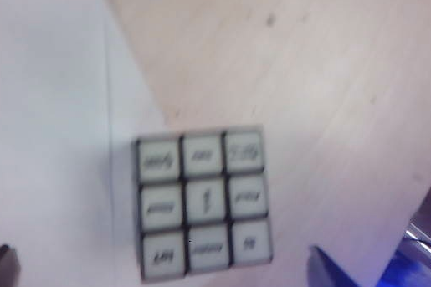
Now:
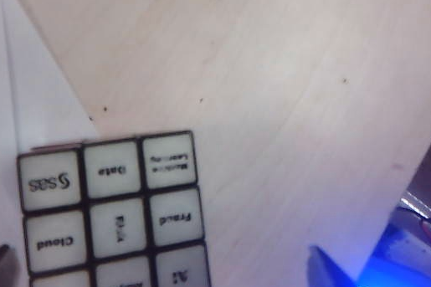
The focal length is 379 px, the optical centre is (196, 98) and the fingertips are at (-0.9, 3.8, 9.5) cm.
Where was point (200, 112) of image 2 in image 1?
[253, 119]
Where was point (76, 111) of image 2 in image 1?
[155, 115]
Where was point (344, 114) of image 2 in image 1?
[371, 129]
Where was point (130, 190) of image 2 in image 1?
[215, 171]
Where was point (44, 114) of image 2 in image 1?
[131, 117]
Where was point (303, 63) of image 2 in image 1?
[338, 83]
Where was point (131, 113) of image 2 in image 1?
[199, 117]
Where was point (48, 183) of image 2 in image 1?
[157, 162]
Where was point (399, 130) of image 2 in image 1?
[418, 146]
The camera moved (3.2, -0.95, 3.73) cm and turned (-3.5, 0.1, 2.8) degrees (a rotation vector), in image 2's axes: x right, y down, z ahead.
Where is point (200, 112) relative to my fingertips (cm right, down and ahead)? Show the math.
Same point in image 1: (253, 119)
Lens distortion: small
With the camera's turn undone = (253, 119) rotated by (3.5, -0.1, -2.8) degrees = (253, 93)
Parallax in x = 253 − 200 = 53 px
Pixels from centre = 253 − 196 = 57 px
Depth = (focal length × move right − pixels from centre × move ahead) ÷ parallax = (379 × 3.2 − 57 × 3.73) ÷ 53 = (1212.8 − 212.61) ÷ 53 = 1000.19 ÷ 53 = 18.9 cm
Right of the camera = (x − centre x) × depth ÷ focal length = (200 − 196) × 18.9 ÷ 379 = 0.2 cm
Down from the camera = (y − centre y) × depth ÷ focal length = (112 − 98) × 18.9 ÷ 379 = 0.7 cm
Offset = (right, down, depth) − fingertips = (0.2, 0.7, 18.9) − (-0.9, 3.8, 9.5) = (1.1, -3.1, 9.4) cm
Would the fingertips close on that exact spot? no
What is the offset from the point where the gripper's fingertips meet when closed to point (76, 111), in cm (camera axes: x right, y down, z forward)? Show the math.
Same point in image 1: (155, 115)
Lens distortion: small
With the camera's turn undone = (155, 115) rotated by (3.5, -0.1, -2.8) degrees = (155, 94)
Parallax in x = 155 − 76 = 79 px
Pixels from centre = 155 − 196 = -41 px
Depth = (focal length × move right − pixels from centre × move ahead) ÷ parallax = (379 × 3.2 − (-41) × 3.73) ÷ 79 = (1212.8 − (-152.93)) ÷ 79 = 1365.73 ÷ 79 = 17.3 cm
Right of the camera = (x − centre x) × depth ÷ focal length = (76 − 196) × 17.3 ÷ 379 = -5.5 cm
Down from the camera = (y − centre y) × depth ÷ focal length = (111 − 98) × 17.3 ÷ 379 = 0.6 cm
Offset = (right, down, depth) − fingertips = (-5.5, 0.6, 17.3) − (-0.9, 3.8, 9.5) = (-4.6, -3.2, 7.8) cm
Would the fingertips close on that exact spot? no
